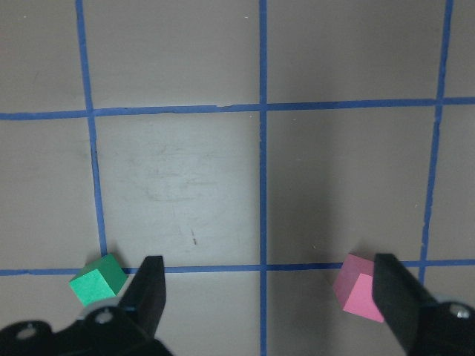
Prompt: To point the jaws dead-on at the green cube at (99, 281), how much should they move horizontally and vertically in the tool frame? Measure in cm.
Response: 22.2 to the left / 17.6 down

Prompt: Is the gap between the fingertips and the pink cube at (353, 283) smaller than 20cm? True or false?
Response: False.

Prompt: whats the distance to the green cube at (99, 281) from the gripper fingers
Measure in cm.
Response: 41.1

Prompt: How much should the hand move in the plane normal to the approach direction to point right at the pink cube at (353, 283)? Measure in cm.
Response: 13.3 to the right / 17.1 down

